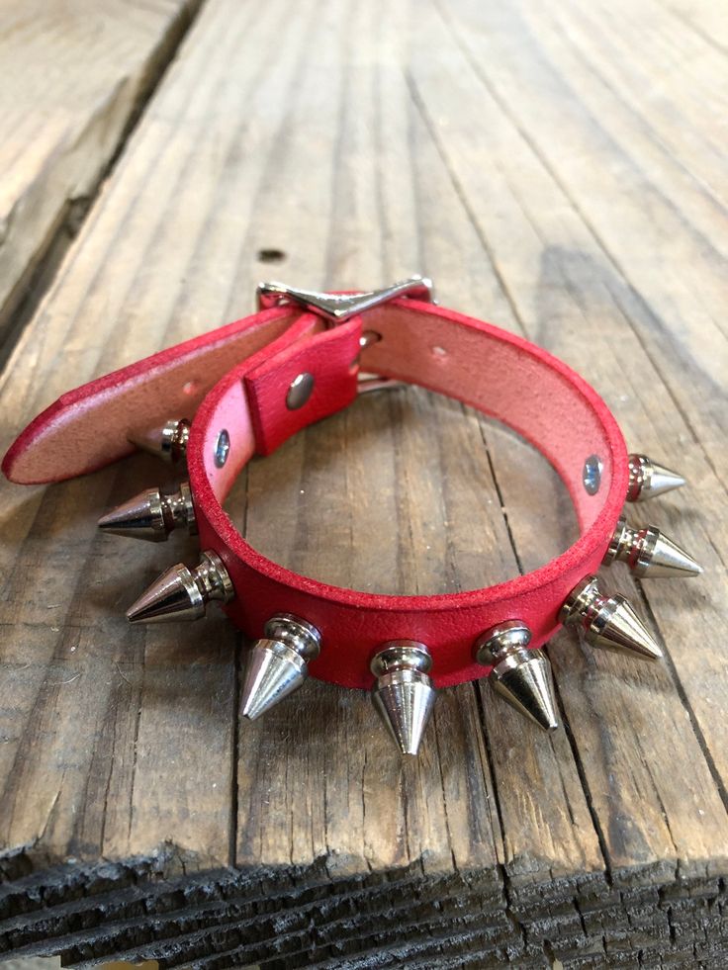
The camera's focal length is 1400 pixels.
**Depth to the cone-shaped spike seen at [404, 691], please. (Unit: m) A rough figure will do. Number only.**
0.19

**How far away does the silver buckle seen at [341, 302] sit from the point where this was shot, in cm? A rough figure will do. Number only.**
24

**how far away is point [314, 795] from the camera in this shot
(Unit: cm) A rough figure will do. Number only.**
19

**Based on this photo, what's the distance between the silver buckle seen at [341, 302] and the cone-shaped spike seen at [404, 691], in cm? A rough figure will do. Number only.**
8

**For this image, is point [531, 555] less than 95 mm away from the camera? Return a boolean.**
false

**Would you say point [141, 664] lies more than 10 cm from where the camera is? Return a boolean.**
true

